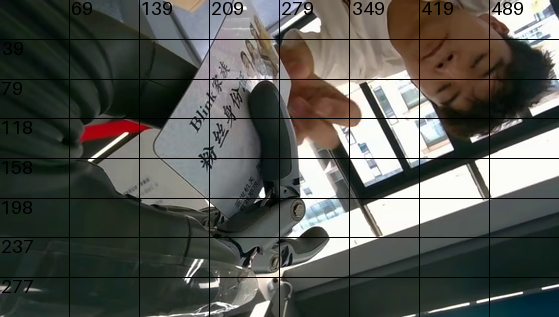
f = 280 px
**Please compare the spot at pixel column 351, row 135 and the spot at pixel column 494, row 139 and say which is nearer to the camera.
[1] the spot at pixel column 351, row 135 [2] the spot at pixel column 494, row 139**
2

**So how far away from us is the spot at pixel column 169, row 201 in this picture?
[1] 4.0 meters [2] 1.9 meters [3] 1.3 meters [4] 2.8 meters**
4

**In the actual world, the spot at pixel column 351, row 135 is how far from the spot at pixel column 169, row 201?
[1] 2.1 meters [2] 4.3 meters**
1

